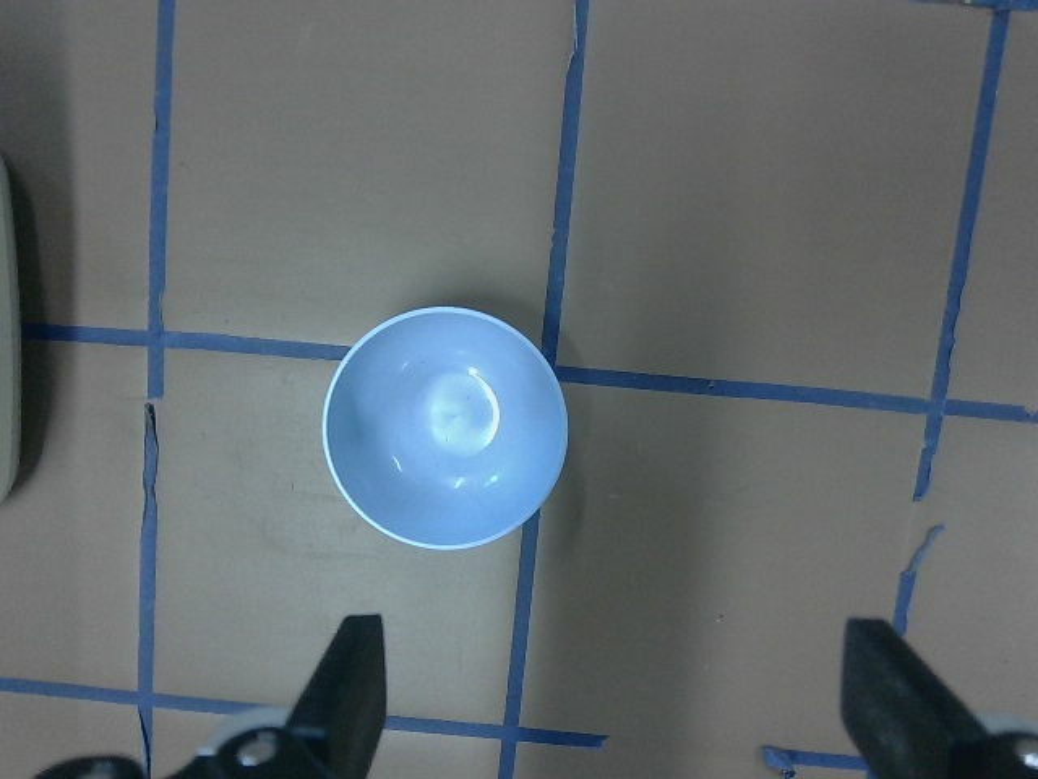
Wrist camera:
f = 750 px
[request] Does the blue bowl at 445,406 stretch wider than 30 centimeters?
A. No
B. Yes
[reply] A
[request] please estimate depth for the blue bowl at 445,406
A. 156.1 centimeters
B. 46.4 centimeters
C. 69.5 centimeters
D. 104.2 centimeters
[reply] B
